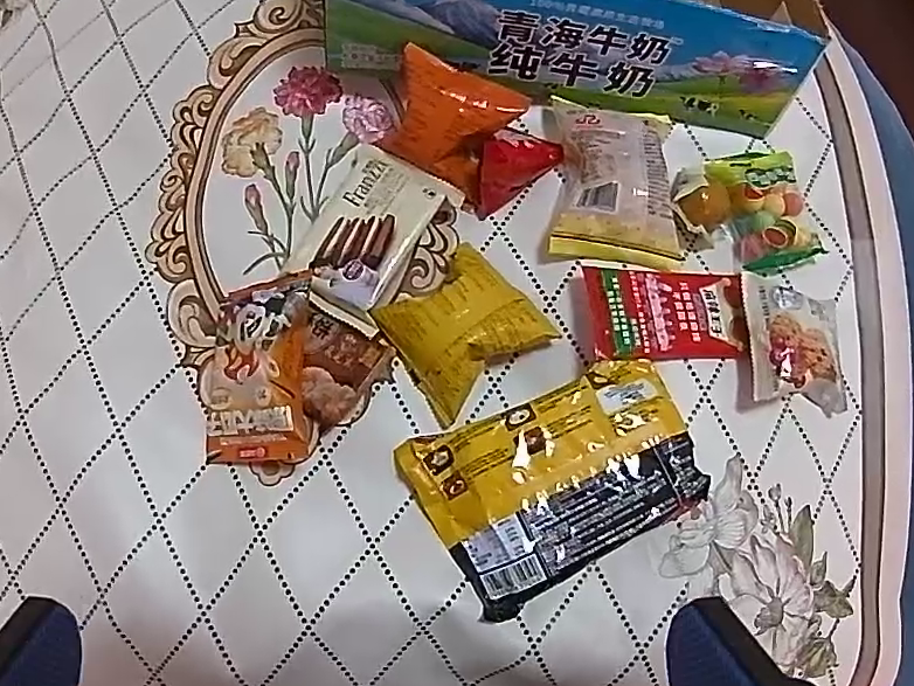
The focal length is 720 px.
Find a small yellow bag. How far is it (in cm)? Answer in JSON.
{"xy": [465, 330], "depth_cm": 64.4}
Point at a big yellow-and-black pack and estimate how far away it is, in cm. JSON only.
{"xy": [547, 487], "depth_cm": 60.5}
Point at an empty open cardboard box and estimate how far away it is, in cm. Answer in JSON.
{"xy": [553, 43], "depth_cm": 63.4}
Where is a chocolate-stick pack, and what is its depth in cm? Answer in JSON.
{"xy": [372, 230], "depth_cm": 68.2}
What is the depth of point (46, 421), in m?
0.661
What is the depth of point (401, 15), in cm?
62.1
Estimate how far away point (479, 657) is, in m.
0.615
